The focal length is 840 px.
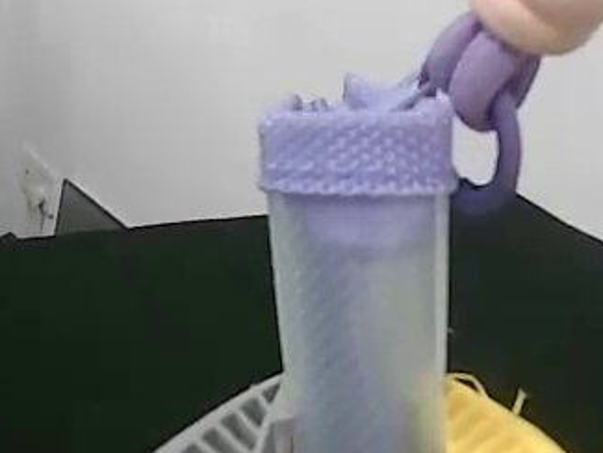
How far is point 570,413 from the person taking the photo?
1.348ft

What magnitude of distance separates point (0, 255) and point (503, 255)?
0.998 ft

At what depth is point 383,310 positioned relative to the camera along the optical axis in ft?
0.469

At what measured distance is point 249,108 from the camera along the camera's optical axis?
1.169 meters

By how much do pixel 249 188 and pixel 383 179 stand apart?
1.055 m

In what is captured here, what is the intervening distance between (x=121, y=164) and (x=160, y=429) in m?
1.167

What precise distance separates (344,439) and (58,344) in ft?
0.947

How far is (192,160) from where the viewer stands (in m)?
1.306

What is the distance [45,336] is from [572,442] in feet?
0.818

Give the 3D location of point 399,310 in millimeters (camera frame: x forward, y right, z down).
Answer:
(144, 17, 14)

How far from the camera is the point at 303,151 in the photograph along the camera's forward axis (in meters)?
0.142

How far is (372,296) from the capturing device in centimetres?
14.2

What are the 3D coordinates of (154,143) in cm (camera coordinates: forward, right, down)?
(138.3, -23.6, -13.4)

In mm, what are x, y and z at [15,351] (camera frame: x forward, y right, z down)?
(403, -128, 56)

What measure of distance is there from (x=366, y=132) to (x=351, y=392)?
4.4 cm

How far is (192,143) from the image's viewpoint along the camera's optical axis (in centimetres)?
129.9

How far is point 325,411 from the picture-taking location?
0.145 metres

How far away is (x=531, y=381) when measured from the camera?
0.429 meters
